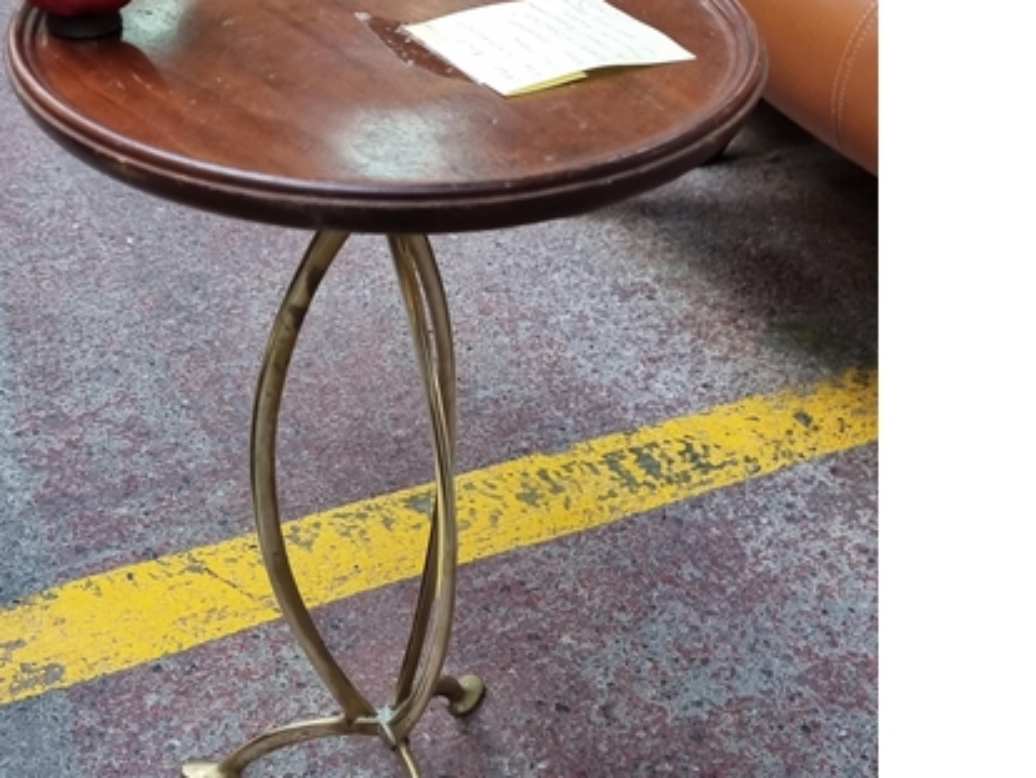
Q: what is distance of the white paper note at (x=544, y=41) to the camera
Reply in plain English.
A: I'd estimate 119cm.
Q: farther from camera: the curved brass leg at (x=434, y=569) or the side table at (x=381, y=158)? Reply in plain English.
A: The curved brass leg is deeper.
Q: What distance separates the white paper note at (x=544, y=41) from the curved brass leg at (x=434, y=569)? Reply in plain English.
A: approx 34cm
